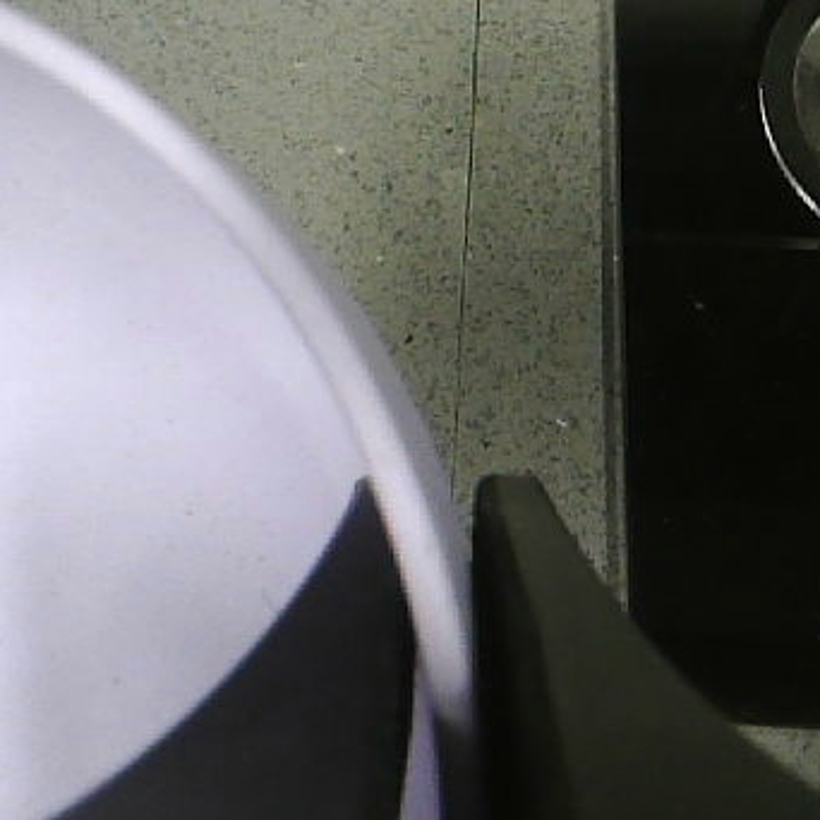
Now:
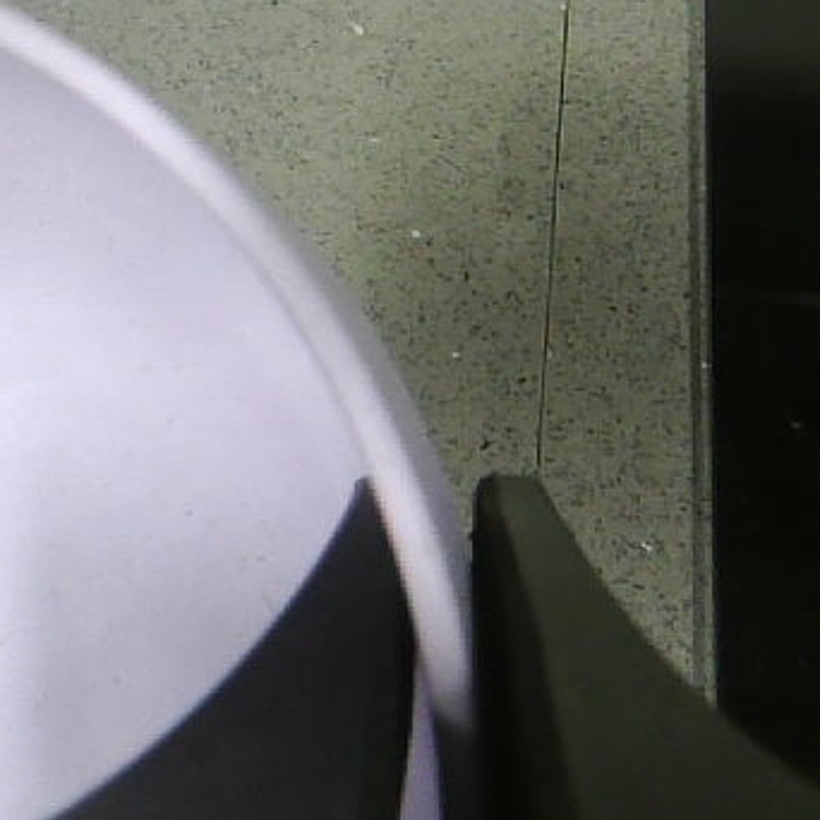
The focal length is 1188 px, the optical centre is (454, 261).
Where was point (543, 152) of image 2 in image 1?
[461, 70]
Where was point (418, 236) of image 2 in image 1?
[342, 152]
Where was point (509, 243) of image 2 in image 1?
[430, 155]
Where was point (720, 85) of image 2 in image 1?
[628, 2]
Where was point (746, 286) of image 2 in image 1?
[654, 184]
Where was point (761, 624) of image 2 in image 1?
[668, 486]
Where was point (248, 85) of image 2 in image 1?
[176, 18]
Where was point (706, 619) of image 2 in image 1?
[617, 485]
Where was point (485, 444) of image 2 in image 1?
[409, 338]
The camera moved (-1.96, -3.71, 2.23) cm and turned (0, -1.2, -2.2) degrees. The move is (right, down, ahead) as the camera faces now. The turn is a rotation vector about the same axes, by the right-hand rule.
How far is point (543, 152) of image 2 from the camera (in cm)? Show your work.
Same point in image 1: (461, 70)
Lens distortion: small
With the camera's turn undone = (461, 70) rotated by (0, 1.2, 2.2) degrees = (493, 71)
Disparity in y = 71 - 152 = -81 px
Pixels from centre = 71 - 261 = -190 px
Depth = (focal length × move down - pixels from centre × move ahead) / disparity = (1188 × (-3.71) - (-190) × 2.23) / (-81) = (-4407.48 - (-423.7)) / (-81) = -3983.78 / (-81) = 49.2 cm
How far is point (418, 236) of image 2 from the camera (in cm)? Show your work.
Same point in image 1: (342, 152)
Lens distortion: small
With the camera's turn undone = (342, 152) rotated by (0, 1.2, 2.2) degrees = (371, 148)
Disparity in y = 148 - 236 = -88 px
Pixels from centre = 148 - 261 = -113 px
Depth = (focal length × move down - pixels from centre × move ahead) / disparity = (1188 × (-3.71) - (-113) × 2.23) / (-88) = (-4407.48 - (-251.99)) / (-88) = -4155.49 / (-88) = 47.2 cm
